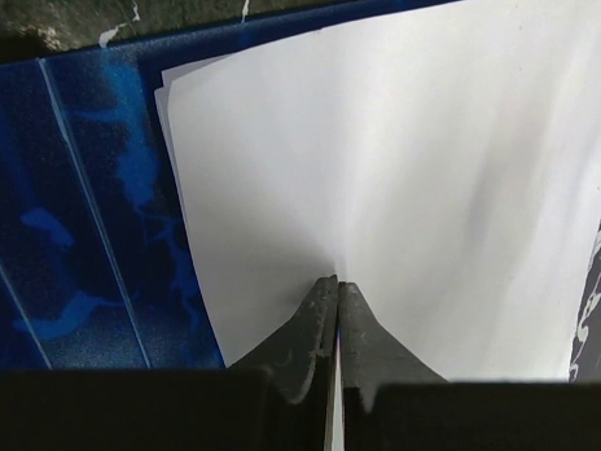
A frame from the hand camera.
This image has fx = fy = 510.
Input: Which is the more faraway one, the folder at x=47, y=210 or the files at x=421, y=160?
Output: the files
Input: Can you estimate how far the folder at x=47, y=210 is from the point at x=114, y=17, in centimeters?
Output: 3.8 centimeters
Input: What's the depth to the point at x=270, y=82, in centimeters?
Output: 11.2 centimeters
Input: From the files at x=421, y=160, how far is the point at x=166, y=160, in centimeters?
Output: 7.9 centimeters
